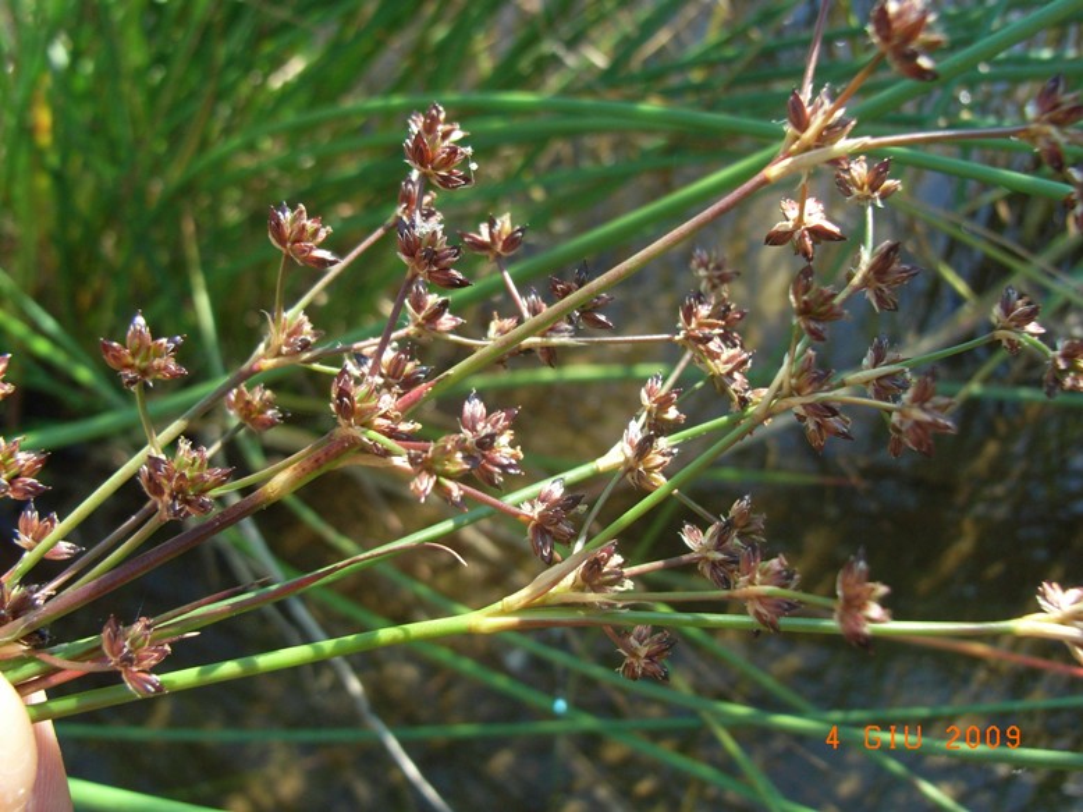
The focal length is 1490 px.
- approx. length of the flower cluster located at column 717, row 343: 1 centimetre
